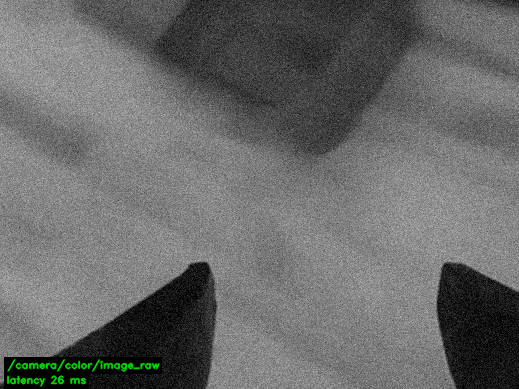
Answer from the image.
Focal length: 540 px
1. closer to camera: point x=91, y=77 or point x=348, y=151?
point x=348, y=151
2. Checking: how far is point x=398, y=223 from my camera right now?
around 0.305 meters
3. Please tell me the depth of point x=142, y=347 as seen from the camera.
around 0.071 meters
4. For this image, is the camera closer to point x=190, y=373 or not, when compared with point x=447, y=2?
yes
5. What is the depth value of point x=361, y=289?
around 0.301 meters
